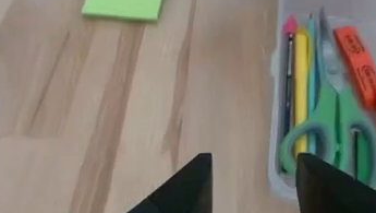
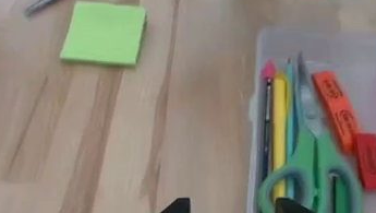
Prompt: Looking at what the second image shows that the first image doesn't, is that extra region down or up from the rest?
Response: Up

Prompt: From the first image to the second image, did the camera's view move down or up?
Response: Up

